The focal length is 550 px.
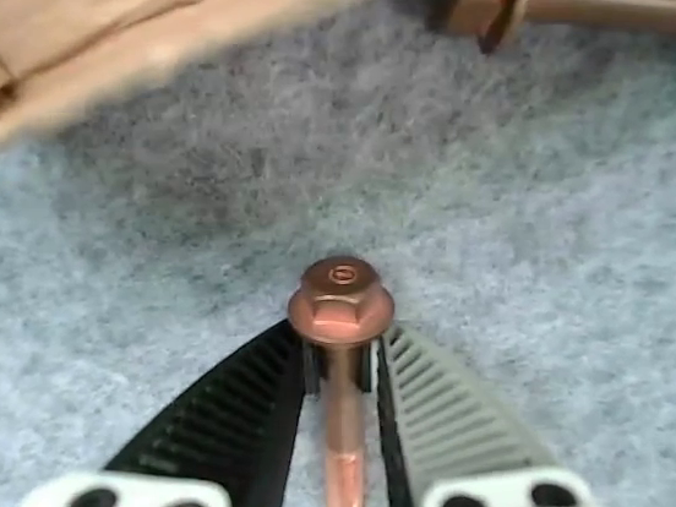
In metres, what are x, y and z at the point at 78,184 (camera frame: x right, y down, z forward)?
(-0.048, -0.013, 0.104)

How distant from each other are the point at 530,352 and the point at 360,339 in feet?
0.131

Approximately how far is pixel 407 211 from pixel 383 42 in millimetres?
30

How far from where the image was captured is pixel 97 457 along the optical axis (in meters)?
0.138

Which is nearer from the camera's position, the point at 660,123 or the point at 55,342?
the point at 660,123

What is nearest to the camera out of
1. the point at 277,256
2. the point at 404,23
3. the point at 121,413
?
the point at 404,23

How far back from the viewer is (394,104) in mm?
94

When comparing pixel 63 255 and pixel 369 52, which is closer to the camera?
pixel 369 52

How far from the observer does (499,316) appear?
0.372 feet

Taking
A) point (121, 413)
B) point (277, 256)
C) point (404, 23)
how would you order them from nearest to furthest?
point (404, 23)
point (277, 256)
point (121, 413)

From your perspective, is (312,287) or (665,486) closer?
(312,287)

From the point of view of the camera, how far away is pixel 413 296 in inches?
4.42

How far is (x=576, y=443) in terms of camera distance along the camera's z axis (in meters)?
0.129

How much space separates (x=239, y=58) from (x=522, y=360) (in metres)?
0.083

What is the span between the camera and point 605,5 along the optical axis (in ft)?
0.242

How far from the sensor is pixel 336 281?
10.3 cm

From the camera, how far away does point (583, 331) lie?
11.4 centimetres

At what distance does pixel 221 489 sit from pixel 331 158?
0.056 m

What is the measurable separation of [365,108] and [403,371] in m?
0.048

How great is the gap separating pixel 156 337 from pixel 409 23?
0.081 m

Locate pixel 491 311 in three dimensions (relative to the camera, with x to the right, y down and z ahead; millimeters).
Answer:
(32, 12, 113)

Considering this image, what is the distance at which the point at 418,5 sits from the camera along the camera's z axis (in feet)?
0.284

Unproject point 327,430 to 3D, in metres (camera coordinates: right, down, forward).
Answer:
(-0.002, 0.039, 0.123)
